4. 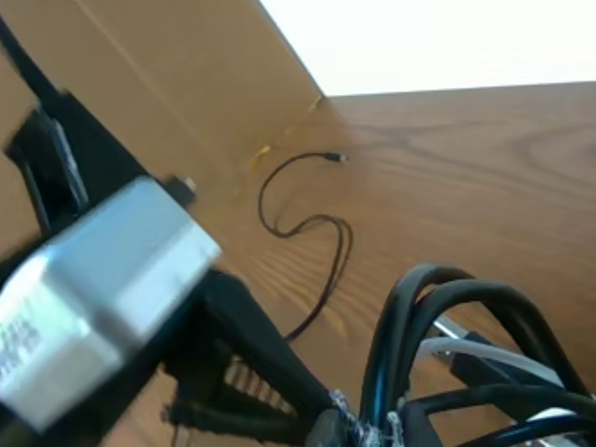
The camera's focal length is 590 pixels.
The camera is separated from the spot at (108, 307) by 11.6 cm.
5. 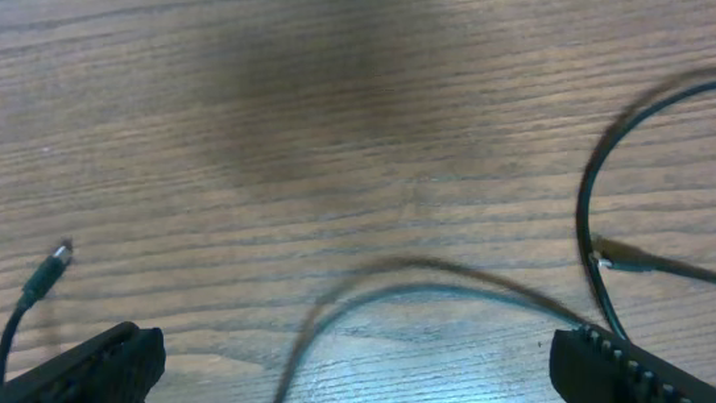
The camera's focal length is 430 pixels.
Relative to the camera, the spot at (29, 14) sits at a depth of 23.3 cm.
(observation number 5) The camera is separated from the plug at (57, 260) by 22.6 cm.
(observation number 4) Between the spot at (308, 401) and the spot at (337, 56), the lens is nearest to the spot at (308, 401).
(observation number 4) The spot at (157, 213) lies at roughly 13.2 cm from the camera.
